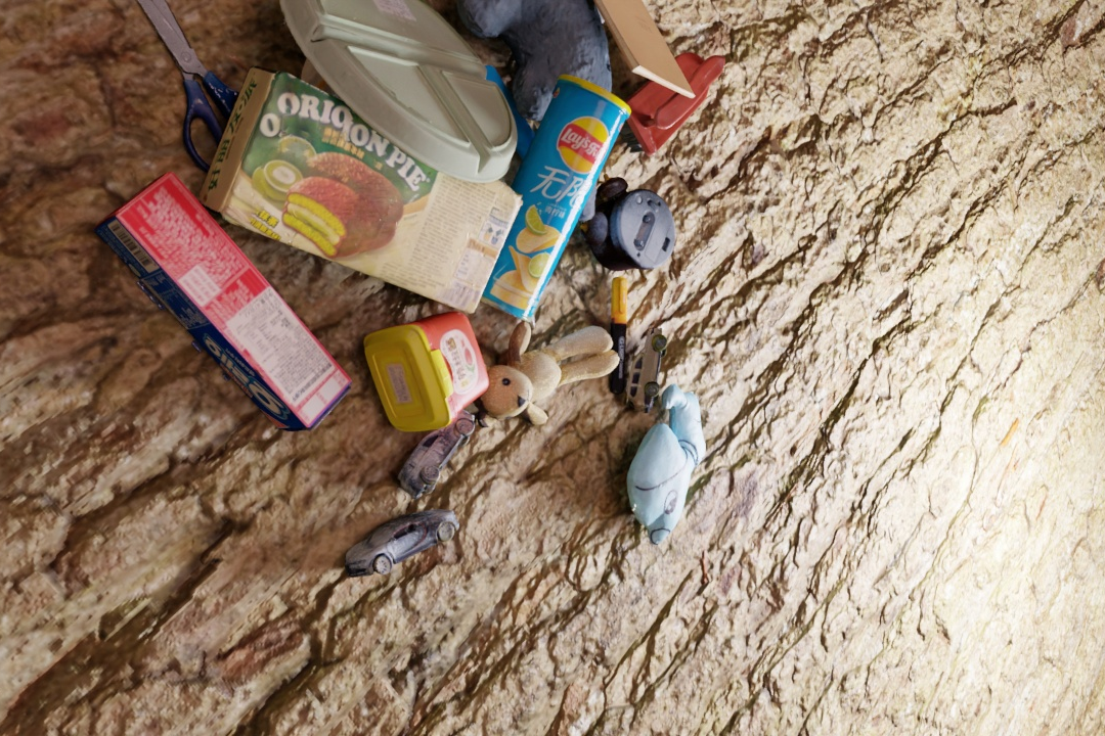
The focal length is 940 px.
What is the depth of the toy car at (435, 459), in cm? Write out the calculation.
Opposite edges: (470, 409), (409, 495)
Actual span ≈ 9.2 cm
Apparent span = √((470 - 409)² + (495 - 409)²) = 105 px
Depth = focal length · actual span / apparent span = 940 · 9.2 / 105 = 82.4 cm
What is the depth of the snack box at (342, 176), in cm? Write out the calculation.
Opposite edges: (223, 131), (501, 250)
Actual span ≈ 24.1 cm
Apparent span = √((501 - 223)² + (250 - 131)²) = 302 px
Depth = focal length · actual span / apparent span = 940 · 24.1 / 302 = 75.0 cm
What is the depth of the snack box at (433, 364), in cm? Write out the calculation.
Opposite edges: (411, 323), (447, 425)
Actual span ≈ 9.3 cm
Apparent span = √((447 - 411)² + (425 - 323)²) = 108 px
Depth = focal length · actual span / apparent span = 940 · 9.3 / 108 = 80.9 cm
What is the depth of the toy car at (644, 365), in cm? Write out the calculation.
Opposite edges: (655, 329), (642, 411)
Actual span ≈ 8.8 cm
Apparent span = √((655 - 642)² + (411 - 329)²) = 83 px
Depth = focal length · actual span / apparent span = 940 · 8.8 / 83 = 99.7 cm
